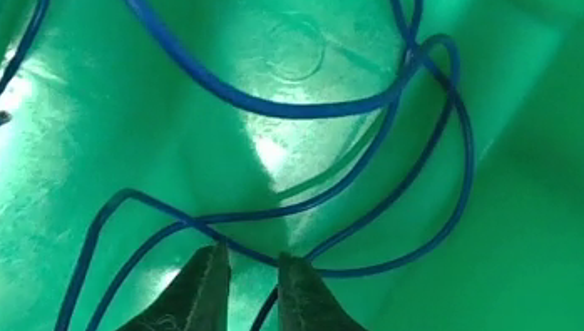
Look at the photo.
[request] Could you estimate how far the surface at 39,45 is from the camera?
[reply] About 133mm.
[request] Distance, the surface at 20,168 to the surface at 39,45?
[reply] About 25mm.
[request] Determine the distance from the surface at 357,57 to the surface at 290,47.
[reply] About 13mm.
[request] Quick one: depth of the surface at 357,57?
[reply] About 143mm.
